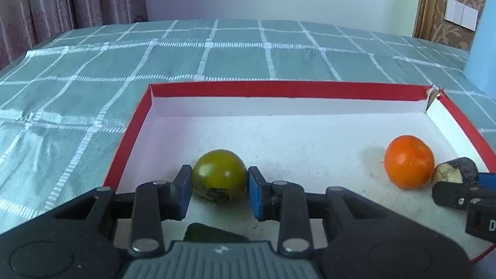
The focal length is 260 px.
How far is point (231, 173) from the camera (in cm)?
14.4
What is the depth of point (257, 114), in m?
0.239
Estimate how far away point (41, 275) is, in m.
0.040
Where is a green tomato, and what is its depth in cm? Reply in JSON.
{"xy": [219, 174], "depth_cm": 14.2}
